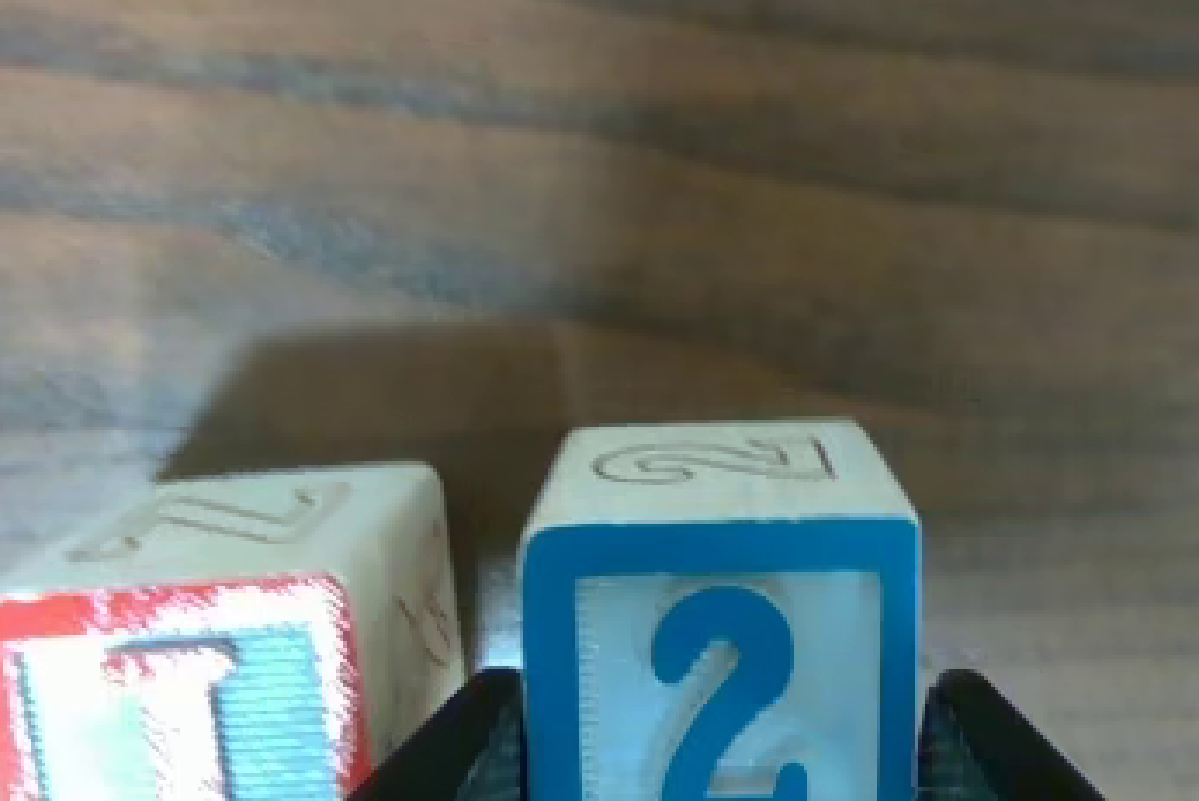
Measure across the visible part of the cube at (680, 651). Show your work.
Physical size ≈ 3.0 cm
Endpoints: (523, 656), (915, 644)
Size in pixels = √((915 - 523)² + (656 - 644)²) = 392 px
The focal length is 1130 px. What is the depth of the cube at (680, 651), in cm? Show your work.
Depth = focal length · physical size / size in pixels = 1130 · 3.0 / 392 = 8.6 cm
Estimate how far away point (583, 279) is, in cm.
11.0
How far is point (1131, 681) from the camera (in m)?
0.118
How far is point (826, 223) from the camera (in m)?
0.110
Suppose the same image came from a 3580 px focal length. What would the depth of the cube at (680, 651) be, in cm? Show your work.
Depth = focal length · physical size / size in pixels = 3580 · 3.0 / 392 = 27.4 cm
